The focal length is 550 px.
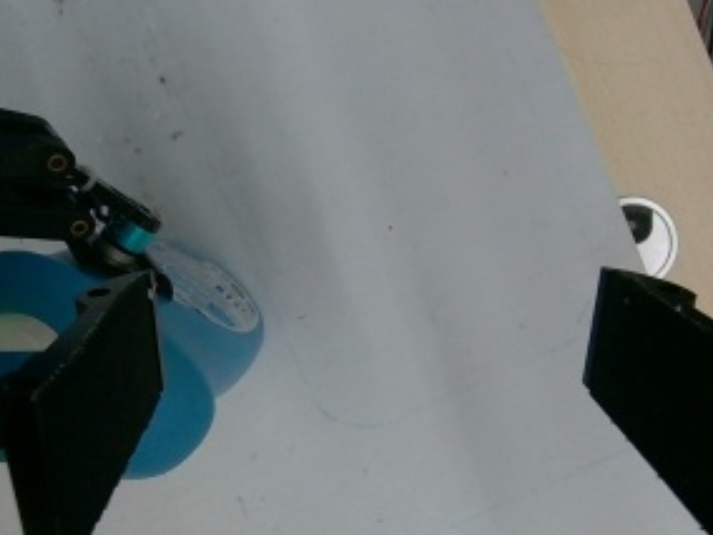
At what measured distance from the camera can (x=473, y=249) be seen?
0.315 metres

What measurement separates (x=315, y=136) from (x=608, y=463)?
25.3 centimetres

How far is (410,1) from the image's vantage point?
0.307 metres

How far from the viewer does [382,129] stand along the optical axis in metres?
0.309

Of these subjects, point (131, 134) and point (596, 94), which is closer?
point (131, 134)

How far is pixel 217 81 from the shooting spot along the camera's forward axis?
0.988 ft

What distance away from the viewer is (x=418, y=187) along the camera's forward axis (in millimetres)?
312

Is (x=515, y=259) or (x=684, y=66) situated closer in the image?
(x=515, y=259)

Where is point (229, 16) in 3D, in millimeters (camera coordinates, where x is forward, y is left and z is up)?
(300, 71, 141)

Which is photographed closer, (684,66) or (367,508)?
(367,508)

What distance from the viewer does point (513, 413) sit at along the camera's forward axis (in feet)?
1.056

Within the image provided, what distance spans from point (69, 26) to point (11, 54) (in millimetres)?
37

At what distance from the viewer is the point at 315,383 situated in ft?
1.027

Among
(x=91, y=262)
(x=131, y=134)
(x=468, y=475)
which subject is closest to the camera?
(x=91, y=262)

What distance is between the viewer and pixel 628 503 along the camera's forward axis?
32.9cm

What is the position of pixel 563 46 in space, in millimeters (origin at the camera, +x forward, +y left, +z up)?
(334, -123, 132)

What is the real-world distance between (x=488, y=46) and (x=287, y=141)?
12.5 centimetres

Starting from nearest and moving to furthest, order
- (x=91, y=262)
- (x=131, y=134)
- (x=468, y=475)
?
(x=91, y=262) < (x=131, y=134) < (x=468, y=475)

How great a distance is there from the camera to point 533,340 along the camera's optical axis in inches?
12.61

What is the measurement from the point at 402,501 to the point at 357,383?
75 mm

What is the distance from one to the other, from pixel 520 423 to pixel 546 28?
0.735ft

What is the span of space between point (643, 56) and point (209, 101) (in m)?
0.259

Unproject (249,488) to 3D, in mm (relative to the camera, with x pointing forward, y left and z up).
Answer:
(314, 62, -129)
